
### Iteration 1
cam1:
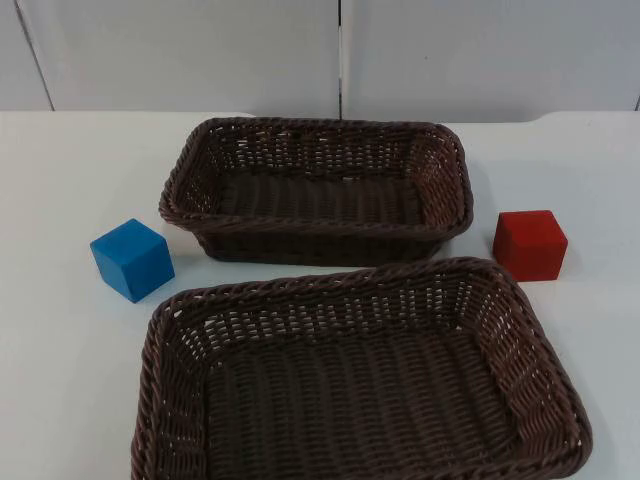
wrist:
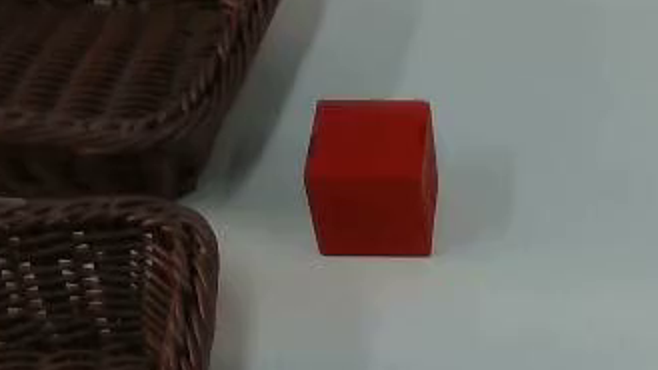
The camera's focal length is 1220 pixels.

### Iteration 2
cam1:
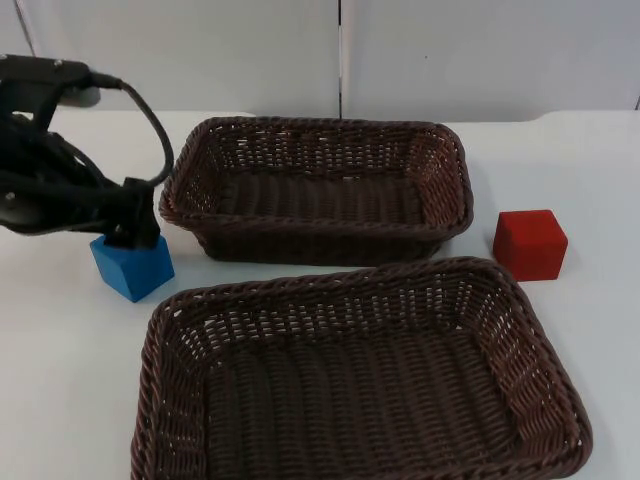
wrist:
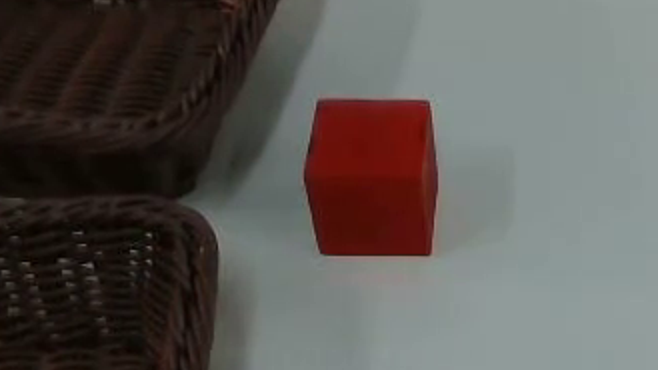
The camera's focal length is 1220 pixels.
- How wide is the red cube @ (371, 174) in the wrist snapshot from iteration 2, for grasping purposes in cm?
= 5.6
